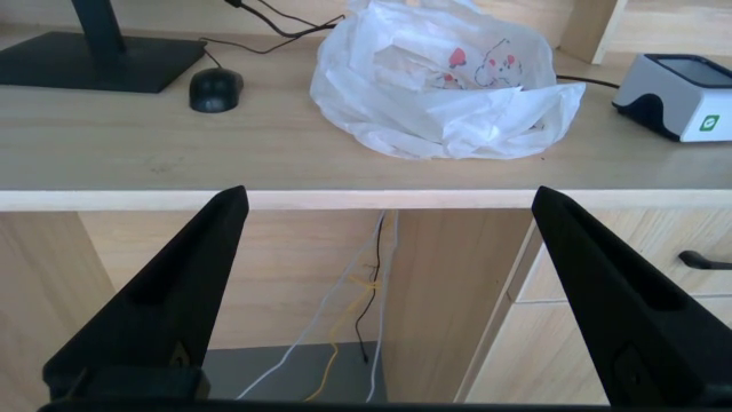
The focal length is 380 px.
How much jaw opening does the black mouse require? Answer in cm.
5.2
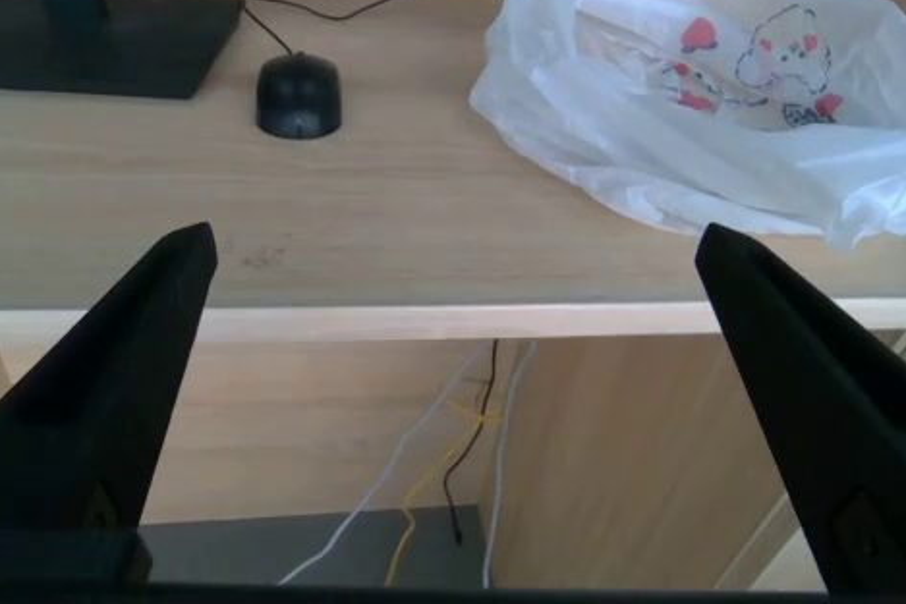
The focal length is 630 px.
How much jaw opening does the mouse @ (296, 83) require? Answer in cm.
4.9
